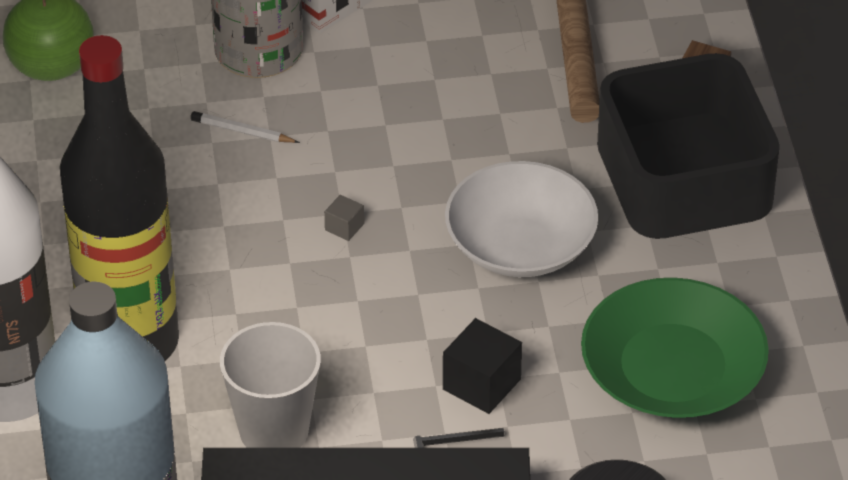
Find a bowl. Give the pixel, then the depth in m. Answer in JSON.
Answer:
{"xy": [521, 218], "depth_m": 2.562}

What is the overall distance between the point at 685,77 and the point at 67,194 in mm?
549

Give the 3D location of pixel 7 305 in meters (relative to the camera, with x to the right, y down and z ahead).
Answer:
(-0.300, 0.047, 2.333)

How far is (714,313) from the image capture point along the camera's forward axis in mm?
2480

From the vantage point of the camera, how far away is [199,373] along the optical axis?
8.057 ft

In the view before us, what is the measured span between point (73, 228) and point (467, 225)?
344 millimetres

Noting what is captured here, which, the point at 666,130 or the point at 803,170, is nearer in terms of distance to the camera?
the point at 666,130

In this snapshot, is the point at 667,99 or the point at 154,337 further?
the point at 667,99

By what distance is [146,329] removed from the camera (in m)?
2.425

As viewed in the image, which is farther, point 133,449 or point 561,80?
point 561,80

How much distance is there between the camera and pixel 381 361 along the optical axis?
2.464 m

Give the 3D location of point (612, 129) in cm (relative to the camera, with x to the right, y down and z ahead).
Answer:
(14.9, -8.7, 255.8)

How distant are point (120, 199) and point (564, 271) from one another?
391 millimetres

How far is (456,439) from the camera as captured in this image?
94.69 inches

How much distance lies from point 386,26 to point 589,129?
207 millimetres

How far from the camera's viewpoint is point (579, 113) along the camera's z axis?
8.636ft

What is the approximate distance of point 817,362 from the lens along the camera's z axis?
2.463 metres

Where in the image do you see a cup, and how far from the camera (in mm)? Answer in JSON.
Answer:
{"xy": [271, 383], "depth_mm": 2417}

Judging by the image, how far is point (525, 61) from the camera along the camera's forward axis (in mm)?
2692
